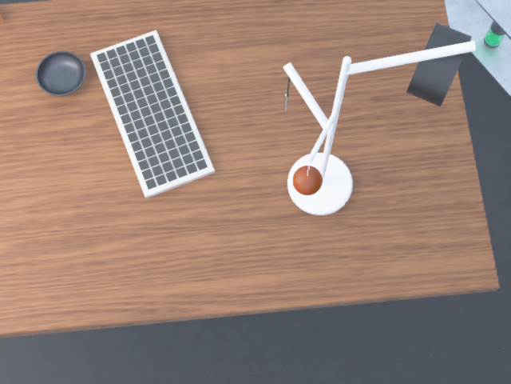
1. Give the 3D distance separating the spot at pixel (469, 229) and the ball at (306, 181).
1.4 feet.
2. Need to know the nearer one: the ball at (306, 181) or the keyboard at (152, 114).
The ball.
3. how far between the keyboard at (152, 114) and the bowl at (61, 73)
0.6 feet.
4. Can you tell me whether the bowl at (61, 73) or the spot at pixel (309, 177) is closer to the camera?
The spot at pixel (309, 177).
